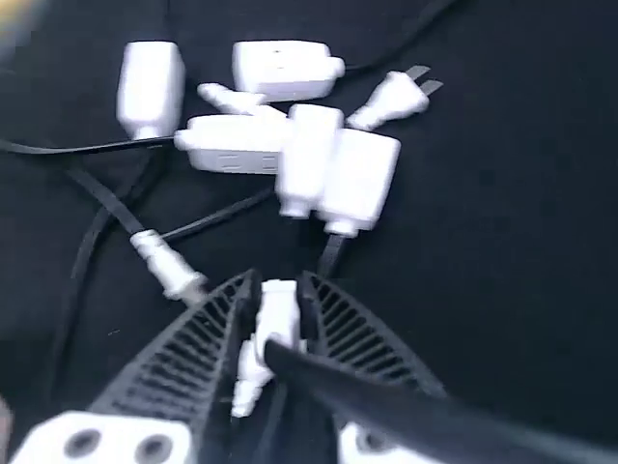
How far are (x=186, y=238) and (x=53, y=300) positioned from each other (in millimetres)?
74

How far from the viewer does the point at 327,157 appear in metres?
0.223

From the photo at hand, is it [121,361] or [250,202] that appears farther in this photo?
[250,202]

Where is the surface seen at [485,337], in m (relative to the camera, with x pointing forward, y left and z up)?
(0.219, -0.091, -0.056)

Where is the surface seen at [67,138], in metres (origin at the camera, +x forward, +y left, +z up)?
(0.257, 0.137, 0.050)

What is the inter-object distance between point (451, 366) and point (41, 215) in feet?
0.755

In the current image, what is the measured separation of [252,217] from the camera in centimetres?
24.0

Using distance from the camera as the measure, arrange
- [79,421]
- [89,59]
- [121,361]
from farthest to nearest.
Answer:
[89,59]
[121,361]
[79,421]

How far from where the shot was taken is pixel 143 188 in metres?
0.246

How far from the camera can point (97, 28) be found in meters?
0.282

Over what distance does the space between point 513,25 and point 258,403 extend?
27.1 cm

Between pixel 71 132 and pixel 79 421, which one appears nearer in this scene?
pixel 79 421

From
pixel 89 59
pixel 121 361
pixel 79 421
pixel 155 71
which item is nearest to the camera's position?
pixel 79 421

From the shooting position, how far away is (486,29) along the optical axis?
27.9 centimetres

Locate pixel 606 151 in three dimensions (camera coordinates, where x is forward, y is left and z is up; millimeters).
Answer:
(251, -174, 42)

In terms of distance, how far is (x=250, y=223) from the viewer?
239mm

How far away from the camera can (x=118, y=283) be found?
0.230 metres

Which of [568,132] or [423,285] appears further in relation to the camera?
[568,132]

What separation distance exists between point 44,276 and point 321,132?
16.2cm

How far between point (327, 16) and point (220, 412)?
0.262 metres

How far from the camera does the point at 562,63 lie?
10.66 inches

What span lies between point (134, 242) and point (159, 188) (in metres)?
0.034

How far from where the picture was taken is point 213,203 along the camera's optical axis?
0.798ft
